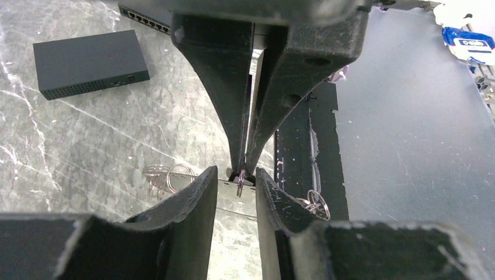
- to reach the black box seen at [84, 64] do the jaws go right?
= no
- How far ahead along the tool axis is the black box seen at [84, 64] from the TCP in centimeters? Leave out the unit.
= 27.0
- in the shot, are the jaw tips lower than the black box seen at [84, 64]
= yes
